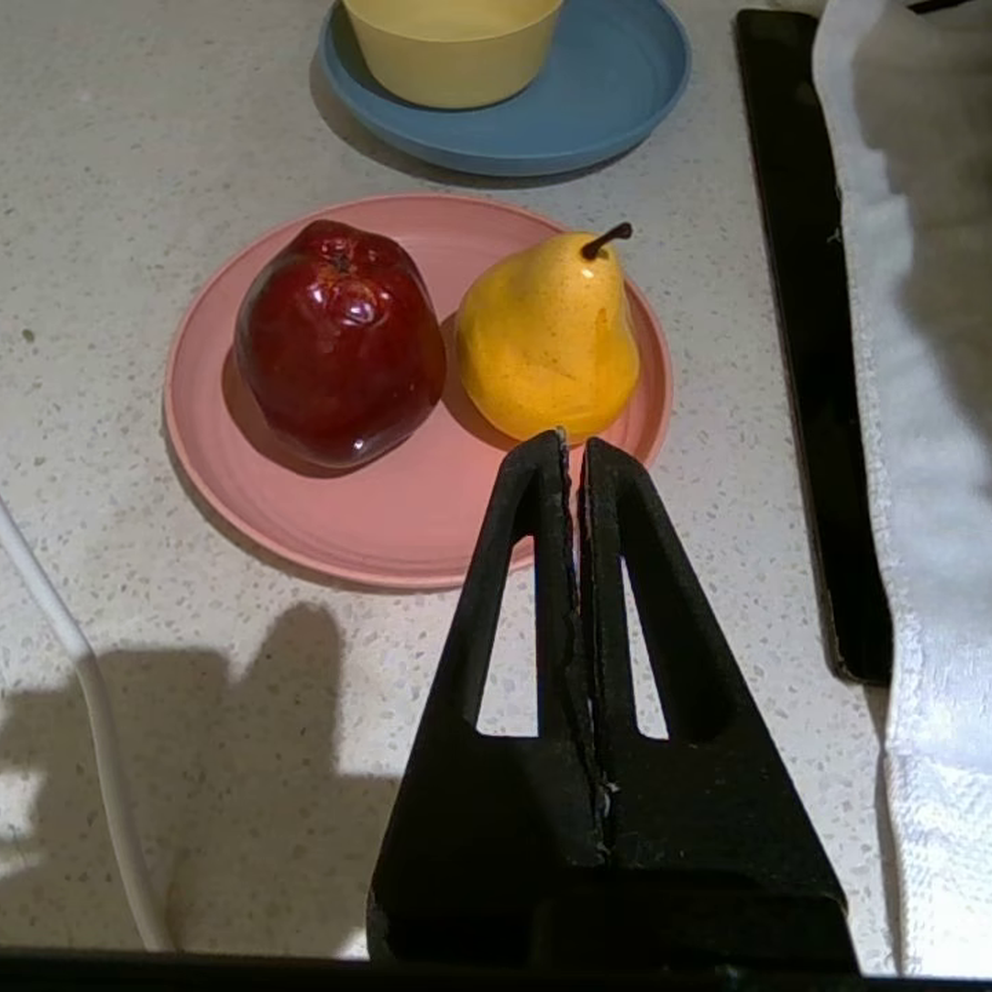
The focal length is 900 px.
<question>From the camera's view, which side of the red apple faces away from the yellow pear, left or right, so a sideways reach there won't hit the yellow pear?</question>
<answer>left</answer>
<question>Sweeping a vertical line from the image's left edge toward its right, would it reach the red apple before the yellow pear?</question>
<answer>yes</answer>
